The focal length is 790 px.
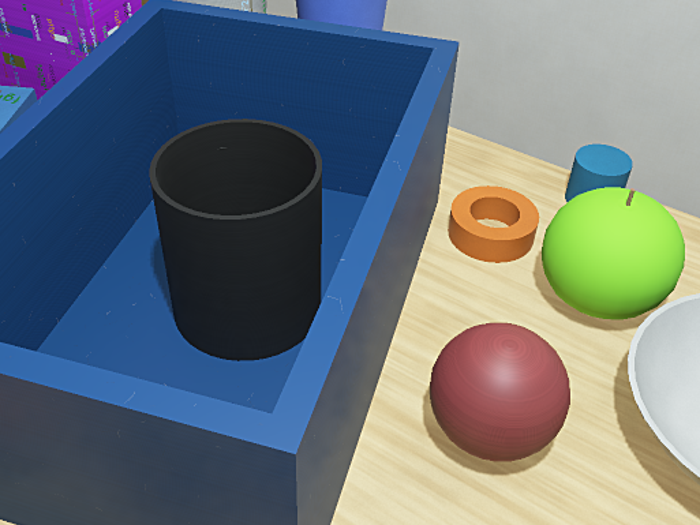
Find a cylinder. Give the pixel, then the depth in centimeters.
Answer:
[598, 169], 52.5 centimeters

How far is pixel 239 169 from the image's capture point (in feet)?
1.475

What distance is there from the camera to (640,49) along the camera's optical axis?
78.4 cm

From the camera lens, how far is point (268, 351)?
1.420 feet

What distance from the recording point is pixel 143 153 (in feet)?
1.678

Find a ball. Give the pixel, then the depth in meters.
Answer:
(500, 392), 0.354 meters

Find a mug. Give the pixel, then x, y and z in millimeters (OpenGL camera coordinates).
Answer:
(246, 259), at (-51, 1, -384)

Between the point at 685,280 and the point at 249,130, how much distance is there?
0.933 feet

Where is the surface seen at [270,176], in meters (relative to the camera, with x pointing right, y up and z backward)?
(-0.045, 0.049, -0.451)

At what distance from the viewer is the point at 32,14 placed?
492 millimetres

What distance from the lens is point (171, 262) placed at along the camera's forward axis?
1.333ft

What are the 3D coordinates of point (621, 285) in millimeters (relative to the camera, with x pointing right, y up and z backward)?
(145, -12, -427)

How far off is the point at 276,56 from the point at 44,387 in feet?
0.946

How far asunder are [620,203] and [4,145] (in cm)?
32.2

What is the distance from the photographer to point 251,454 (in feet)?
0.859

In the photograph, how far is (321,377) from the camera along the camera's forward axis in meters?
0.278
